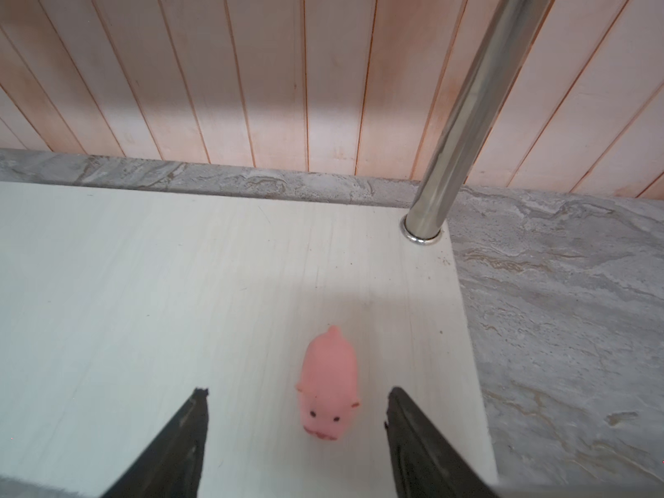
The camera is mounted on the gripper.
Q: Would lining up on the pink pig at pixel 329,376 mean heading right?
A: Yep
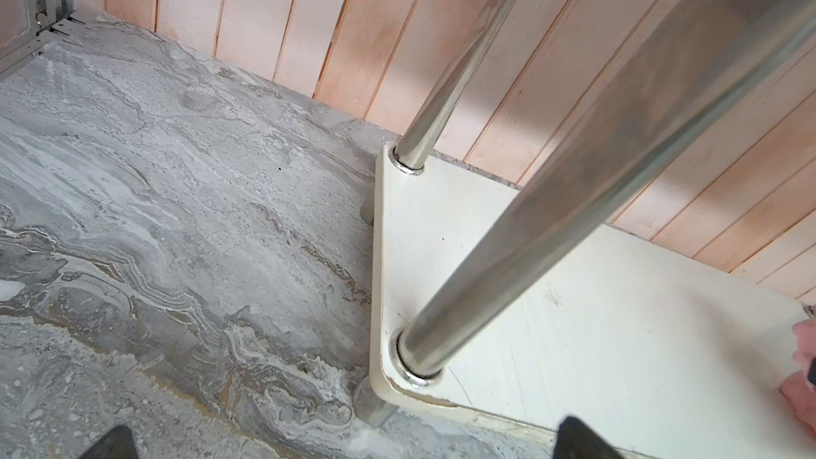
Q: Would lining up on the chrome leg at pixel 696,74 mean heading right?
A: Yep
